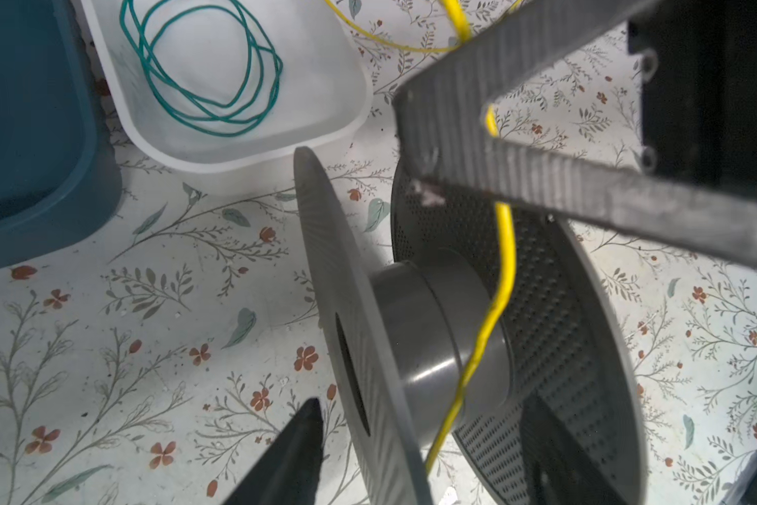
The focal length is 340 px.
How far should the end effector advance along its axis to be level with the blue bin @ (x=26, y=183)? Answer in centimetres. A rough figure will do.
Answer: 16 centimetres
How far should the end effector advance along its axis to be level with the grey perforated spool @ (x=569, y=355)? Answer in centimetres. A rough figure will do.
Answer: 2 centimetres
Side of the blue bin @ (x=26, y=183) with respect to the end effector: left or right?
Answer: left
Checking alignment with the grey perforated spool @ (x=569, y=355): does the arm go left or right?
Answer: right
